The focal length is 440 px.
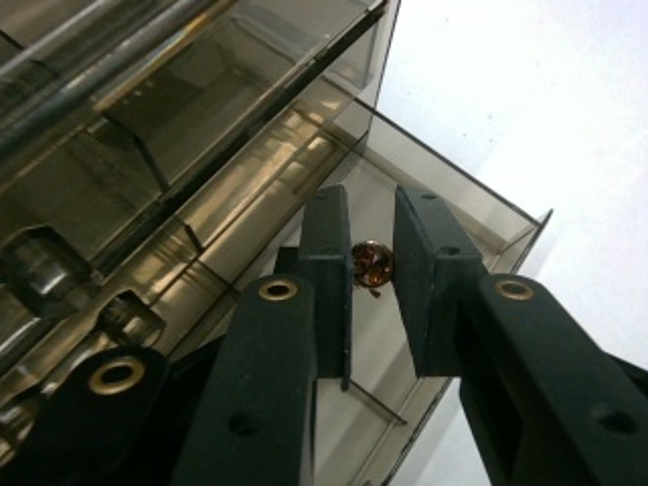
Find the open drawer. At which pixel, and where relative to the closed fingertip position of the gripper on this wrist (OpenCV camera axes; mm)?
(478, 207), offset (41, -14, 42)

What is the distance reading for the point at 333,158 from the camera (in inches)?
6.70

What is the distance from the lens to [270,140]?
11.0 cm

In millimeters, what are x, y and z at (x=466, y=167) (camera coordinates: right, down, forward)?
(59, -31, 178)

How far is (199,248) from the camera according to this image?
0.380ft

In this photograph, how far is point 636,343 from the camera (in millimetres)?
154

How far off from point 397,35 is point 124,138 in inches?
6.69

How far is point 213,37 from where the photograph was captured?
0.071m

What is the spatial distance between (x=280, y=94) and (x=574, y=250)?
0.132m

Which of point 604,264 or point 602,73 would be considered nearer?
point 604,264

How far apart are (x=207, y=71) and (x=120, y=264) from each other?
0.039 meters

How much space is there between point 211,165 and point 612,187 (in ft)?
0.547

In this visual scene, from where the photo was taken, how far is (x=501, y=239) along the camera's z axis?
6.31 inches

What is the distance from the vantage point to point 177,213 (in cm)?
9.3

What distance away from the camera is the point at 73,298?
0.215ft

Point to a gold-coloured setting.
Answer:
[373,264]

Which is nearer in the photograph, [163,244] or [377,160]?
[163,244]

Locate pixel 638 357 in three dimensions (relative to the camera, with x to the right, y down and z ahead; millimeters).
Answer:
(113, 41, 153)

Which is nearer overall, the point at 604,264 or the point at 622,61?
the point at 604,264
